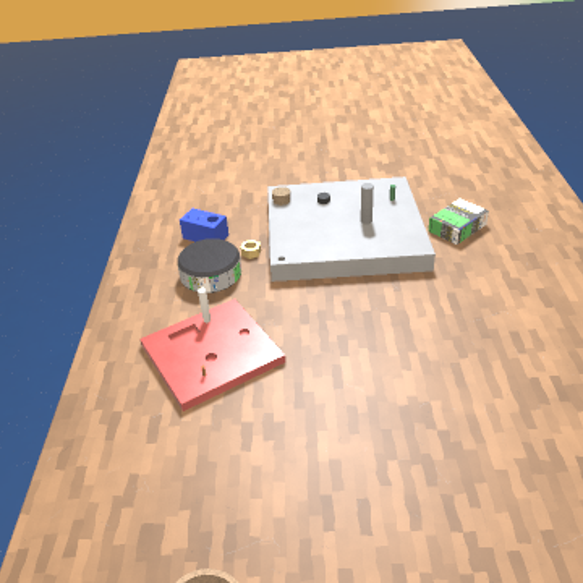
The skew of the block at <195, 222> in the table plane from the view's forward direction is 61°.
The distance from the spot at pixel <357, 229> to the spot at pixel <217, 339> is 27 centimetres.
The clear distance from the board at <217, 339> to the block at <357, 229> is 7 centimetres.
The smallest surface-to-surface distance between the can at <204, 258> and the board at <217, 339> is 3 centimetres.
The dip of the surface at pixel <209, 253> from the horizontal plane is 0°.
